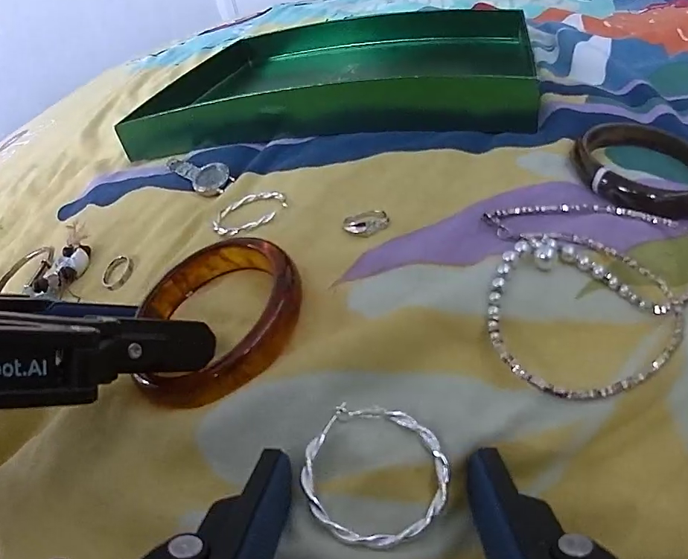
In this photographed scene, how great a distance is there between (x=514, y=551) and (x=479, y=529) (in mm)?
17

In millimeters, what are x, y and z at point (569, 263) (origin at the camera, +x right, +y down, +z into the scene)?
(76, -7, 141)

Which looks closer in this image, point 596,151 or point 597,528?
point 597,528

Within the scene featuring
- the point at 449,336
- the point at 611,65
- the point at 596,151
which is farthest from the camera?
the point at 611,65

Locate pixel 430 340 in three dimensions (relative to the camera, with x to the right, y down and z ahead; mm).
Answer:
(25, 18, 131)

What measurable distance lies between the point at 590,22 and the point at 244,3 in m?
2.529

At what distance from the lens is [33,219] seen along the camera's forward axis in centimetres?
33.5

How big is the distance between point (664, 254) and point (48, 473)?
0.239 m

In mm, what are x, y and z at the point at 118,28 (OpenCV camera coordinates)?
(-1147, -1293, 1850)

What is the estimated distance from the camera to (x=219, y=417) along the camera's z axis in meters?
0.131

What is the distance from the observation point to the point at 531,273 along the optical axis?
142 mm

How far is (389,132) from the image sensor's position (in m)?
0.259

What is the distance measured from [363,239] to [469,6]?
487 millimetres

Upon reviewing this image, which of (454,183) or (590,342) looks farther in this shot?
(454,183)

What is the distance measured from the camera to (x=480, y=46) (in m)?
0.367

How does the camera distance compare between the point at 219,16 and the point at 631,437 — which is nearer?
the point at 631,437

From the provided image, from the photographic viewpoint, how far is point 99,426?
14.3 centimetres

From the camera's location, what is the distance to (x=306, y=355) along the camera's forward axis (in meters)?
0.140

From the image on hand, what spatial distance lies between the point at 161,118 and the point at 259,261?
0.616 feet

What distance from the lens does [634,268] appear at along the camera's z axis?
13.2 centimetres

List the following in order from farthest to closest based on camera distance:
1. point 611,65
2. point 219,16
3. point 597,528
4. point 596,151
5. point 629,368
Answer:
point 219,16 → point 611,65 → point 596,151 → point 629,368 → point 597,528

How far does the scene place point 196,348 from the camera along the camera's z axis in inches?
5.63

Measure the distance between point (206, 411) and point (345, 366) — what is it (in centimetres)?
4.6
